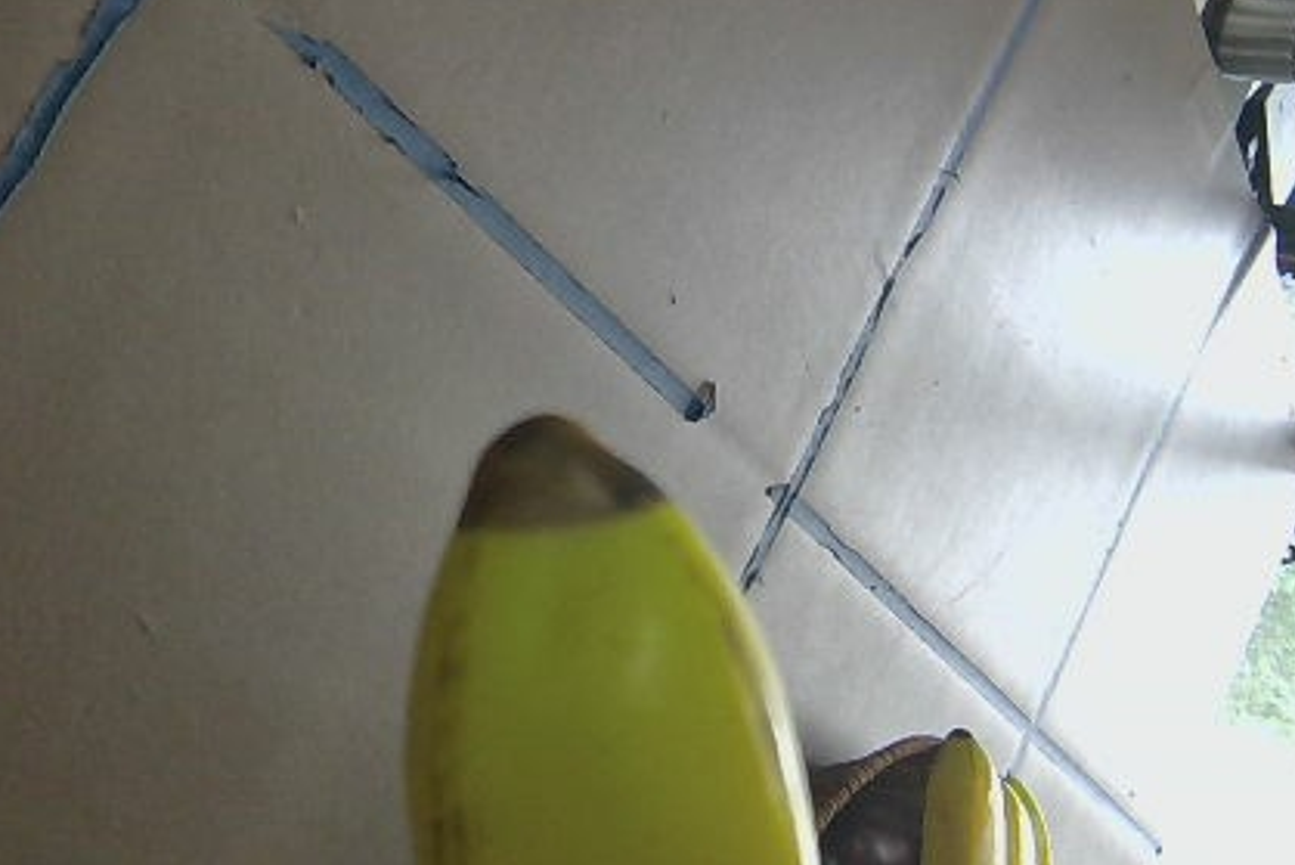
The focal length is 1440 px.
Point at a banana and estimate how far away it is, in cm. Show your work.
Pixel: (611, 813)
Endpoints: (411, 796), (797, 759)
Span in the image = sqrt((797 - 411)**2 + (796 - 759)**2) = 388 px
True span ~ 3.0 cm
Depth = focal length * true span / span in the image = 1440 * 3.0 / 388 = 11.1 cm
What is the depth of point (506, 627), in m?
0.111
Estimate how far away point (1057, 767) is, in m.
1.000
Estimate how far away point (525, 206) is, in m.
0.485
